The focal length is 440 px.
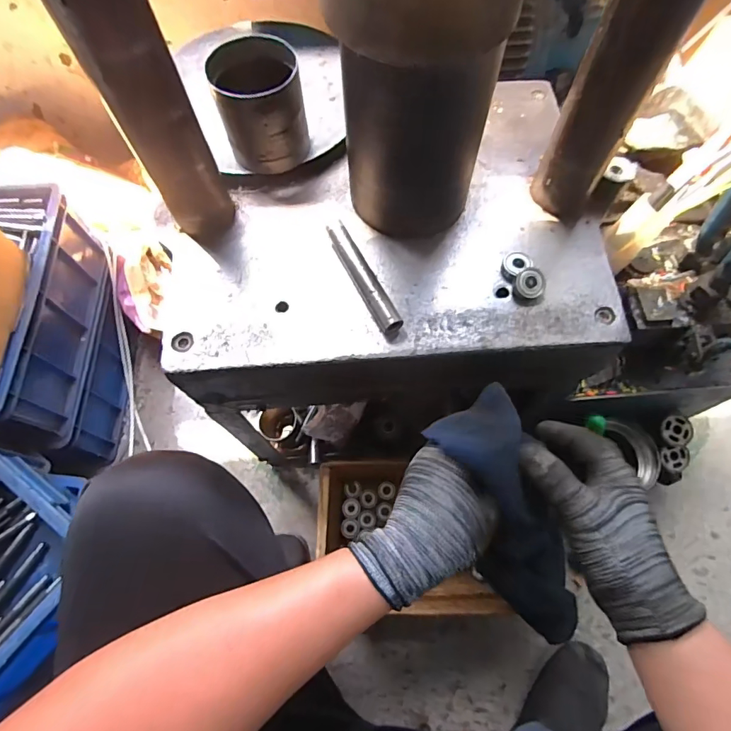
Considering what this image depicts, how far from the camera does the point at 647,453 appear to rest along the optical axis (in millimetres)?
645

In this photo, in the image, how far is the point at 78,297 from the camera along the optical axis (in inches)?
29.69

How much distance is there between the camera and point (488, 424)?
1.148 feet

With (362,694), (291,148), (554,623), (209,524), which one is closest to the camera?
(209,524)

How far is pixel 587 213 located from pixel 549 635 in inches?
20.12

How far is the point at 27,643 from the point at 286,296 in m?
0.462

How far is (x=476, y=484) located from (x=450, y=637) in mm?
535

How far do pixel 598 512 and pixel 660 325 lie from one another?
342mm

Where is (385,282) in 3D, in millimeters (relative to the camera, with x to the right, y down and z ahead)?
(21, -85, 453)

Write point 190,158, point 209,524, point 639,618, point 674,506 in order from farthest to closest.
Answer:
point 674,506, point 190,158, point 209,524, point 639,618

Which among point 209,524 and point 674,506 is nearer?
point 209,524

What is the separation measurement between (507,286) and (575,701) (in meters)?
0.591

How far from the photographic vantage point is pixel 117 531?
1.080 ft

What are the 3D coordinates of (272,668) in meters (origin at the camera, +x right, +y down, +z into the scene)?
(-0.058, 0.190, 0.274)

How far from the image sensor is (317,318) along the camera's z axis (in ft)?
1.449

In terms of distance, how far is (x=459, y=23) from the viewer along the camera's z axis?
0.909ft

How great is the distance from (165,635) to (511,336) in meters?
0.364

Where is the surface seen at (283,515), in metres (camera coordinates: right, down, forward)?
(-0.143, 0.263, 0.770)

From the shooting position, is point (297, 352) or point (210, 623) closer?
point (210, 623)

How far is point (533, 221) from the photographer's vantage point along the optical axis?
478 mm

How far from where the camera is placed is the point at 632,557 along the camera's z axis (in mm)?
286

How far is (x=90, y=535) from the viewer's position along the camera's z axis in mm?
327

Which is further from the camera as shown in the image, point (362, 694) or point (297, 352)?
point (362, 694)
